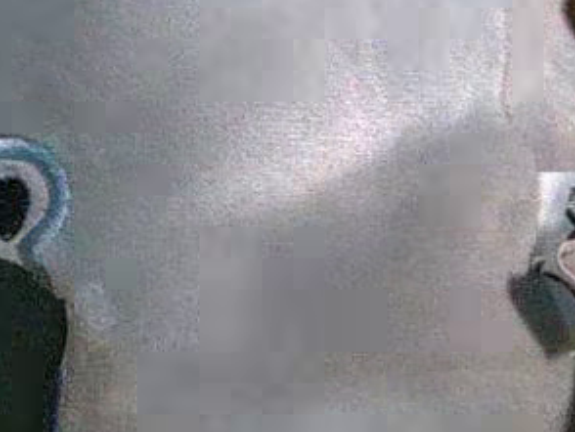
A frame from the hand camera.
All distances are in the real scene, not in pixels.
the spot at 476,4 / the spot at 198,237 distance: 4.5 centimetres
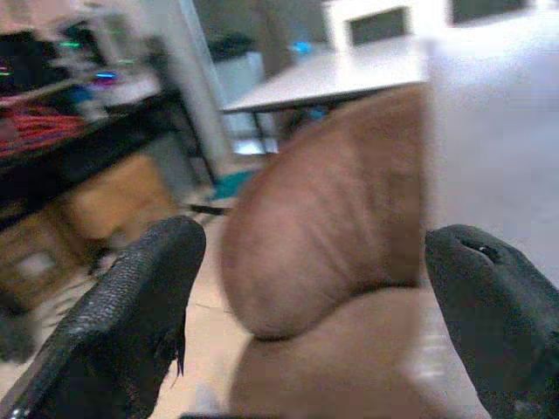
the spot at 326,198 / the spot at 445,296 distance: 60.6 centimetres
